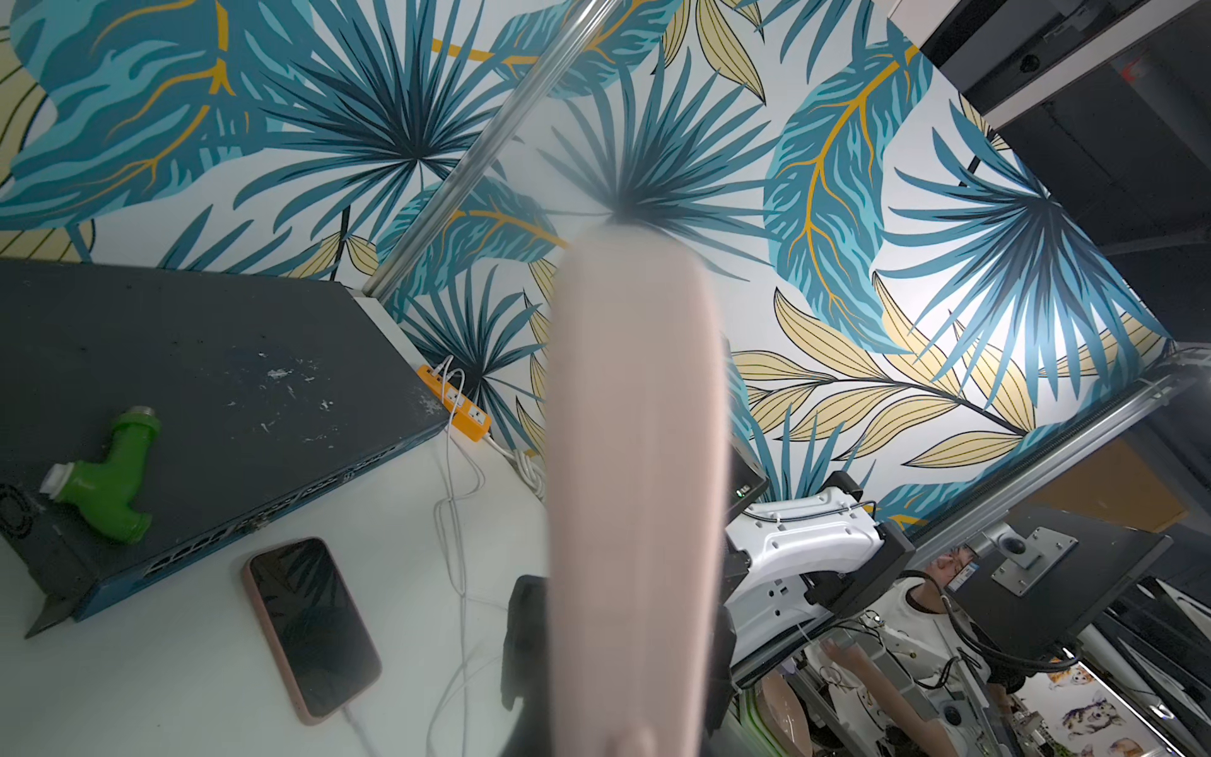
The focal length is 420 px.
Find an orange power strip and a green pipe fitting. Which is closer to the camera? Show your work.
Orange power strip: at (473, 421), depth ≈ 77.1 cm
Green pipe fitting: at (107, 477), depth ≈ 29.9 cm
Depths: 29.9 < 77.1
Closer to the camera: green pipe fitting
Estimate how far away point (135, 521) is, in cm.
29.8
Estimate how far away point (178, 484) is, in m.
0.348
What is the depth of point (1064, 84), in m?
1.676
